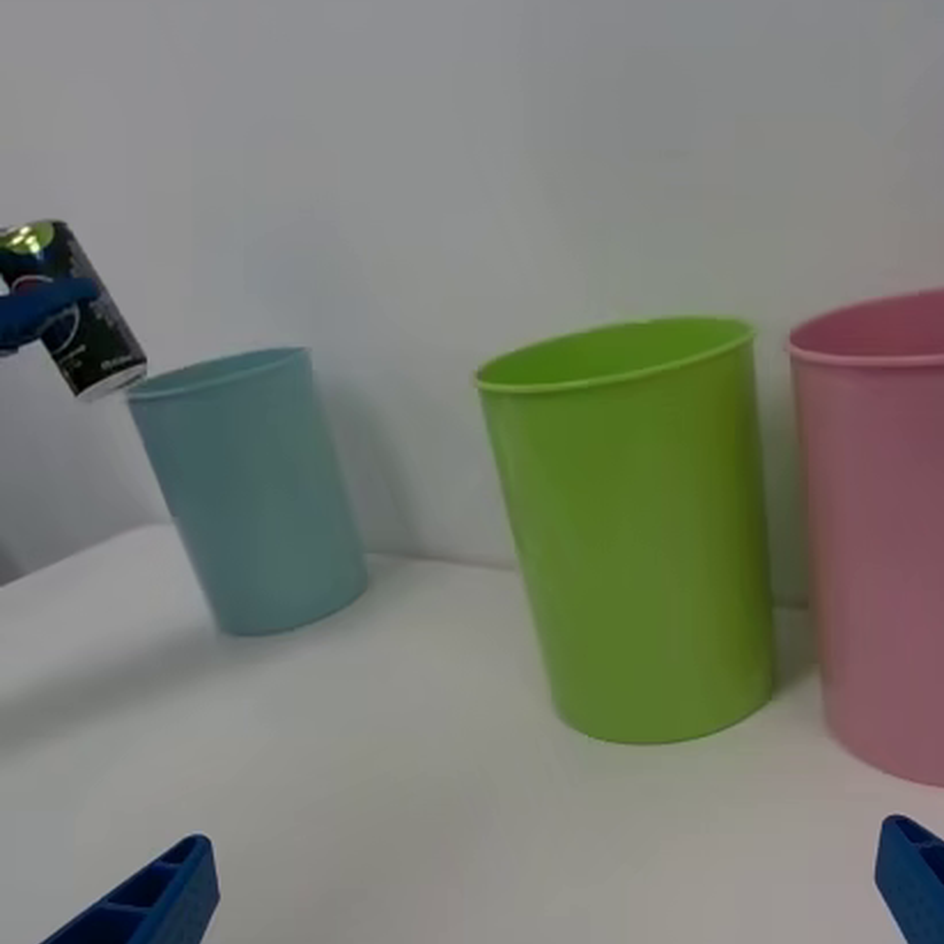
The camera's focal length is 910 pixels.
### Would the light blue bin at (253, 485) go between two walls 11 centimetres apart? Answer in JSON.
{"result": false}

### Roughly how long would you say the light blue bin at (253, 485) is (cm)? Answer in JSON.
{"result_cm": 26}

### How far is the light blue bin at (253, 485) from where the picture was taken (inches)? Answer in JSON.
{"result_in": 28}

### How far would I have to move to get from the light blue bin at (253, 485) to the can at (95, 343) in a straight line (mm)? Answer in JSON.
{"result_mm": 194}

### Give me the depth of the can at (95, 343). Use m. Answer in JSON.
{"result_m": 0.52}

